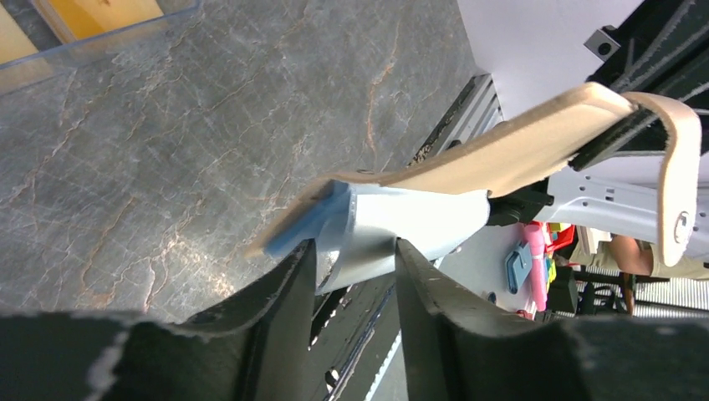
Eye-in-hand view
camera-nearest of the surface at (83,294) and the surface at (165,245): surface at (83,294)
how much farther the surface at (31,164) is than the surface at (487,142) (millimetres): 92
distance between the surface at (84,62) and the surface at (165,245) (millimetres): 124
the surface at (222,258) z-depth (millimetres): 285
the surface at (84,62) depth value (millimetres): 218
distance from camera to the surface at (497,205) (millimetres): 431
